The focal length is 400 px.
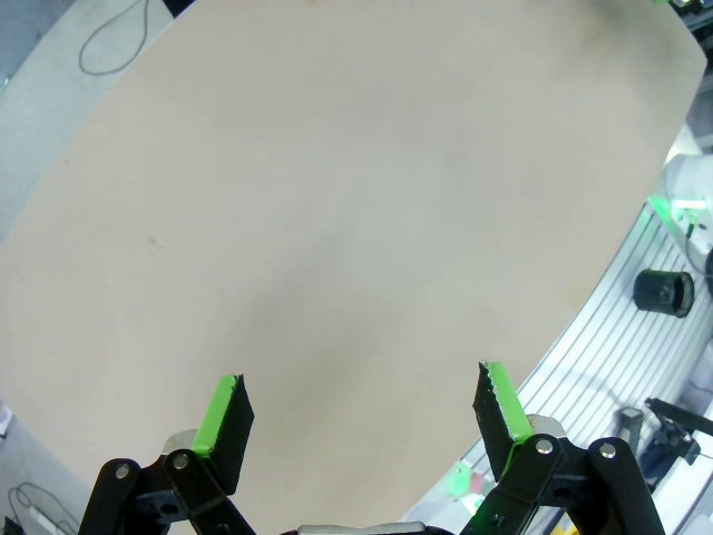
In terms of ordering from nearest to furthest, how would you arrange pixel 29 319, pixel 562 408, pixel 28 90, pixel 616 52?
pixel 29 319 → pixel 616 52 → pixel 562 408 → pixel 28 90

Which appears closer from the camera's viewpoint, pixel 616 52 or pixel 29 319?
pixel 29 319

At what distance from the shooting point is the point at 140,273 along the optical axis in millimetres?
391

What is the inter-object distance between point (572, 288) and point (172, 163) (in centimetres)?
49.0

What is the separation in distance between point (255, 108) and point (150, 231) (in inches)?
6.76

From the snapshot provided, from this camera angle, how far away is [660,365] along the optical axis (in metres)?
0.649

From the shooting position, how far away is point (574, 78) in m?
0.445

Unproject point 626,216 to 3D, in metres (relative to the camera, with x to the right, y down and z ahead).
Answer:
(0.371, -0.078, 0.465)

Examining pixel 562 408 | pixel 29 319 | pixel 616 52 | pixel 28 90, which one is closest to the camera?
pixel 29 319

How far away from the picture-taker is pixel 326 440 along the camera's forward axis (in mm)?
426

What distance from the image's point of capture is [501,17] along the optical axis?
428mm

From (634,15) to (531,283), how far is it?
1.696 feet

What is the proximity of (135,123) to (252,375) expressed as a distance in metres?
0.307

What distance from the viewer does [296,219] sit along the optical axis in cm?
41.1

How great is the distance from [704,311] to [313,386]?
0.862 meters

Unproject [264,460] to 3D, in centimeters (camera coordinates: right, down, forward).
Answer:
(-10.4, 21.3, 41.8)

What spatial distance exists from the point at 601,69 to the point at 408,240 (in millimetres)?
391

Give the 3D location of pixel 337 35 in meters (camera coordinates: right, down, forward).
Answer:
(-0.022, -0.270, 0.404)

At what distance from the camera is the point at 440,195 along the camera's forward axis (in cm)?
42.9

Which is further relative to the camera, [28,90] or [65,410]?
[28,90]

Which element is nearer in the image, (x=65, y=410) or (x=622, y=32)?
(x=65, y=410)

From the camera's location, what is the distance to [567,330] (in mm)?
607

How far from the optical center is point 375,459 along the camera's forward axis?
43.5 cm
